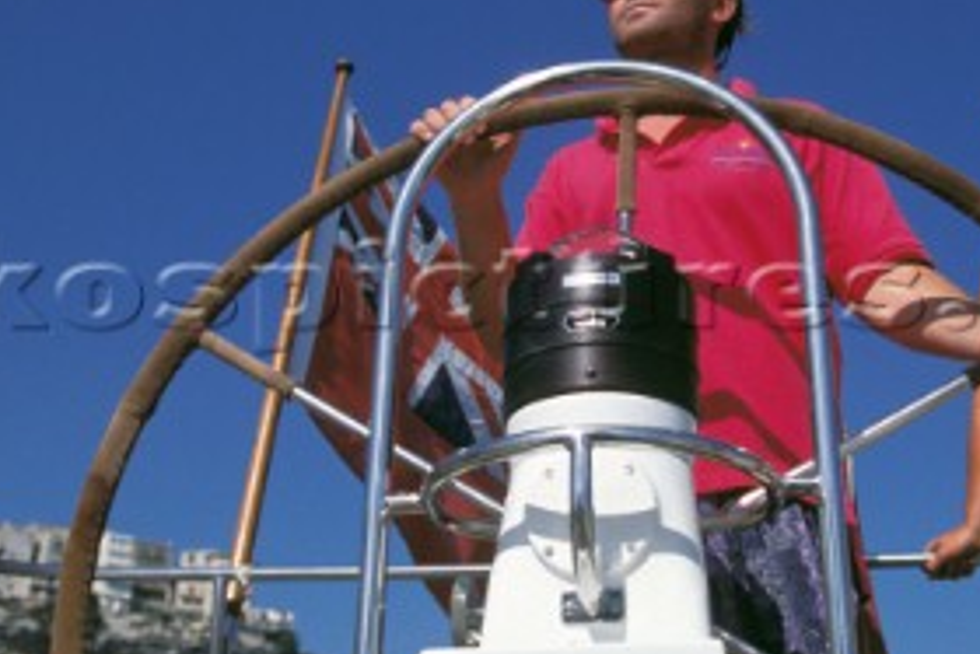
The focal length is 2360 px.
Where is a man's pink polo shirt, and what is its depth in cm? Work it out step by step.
Position in the image: (736, 260)
Opposite edges: (610, 120), (810, 452)
Span in pixels = sqrt((810 - 610)^2 + (452 - 120)^2) = 388 px
Actual span ≈ 53.9 cm
Distance = focal length * actual span / span in pixels = 2360 * 53.9 / 388 = 327.8 cm
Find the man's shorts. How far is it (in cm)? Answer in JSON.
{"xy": [775, 620], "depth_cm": 301.2}
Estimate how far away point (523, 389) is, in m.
2.65
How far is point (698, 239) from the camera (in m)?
3.27
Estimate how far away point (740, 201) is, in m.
3.28
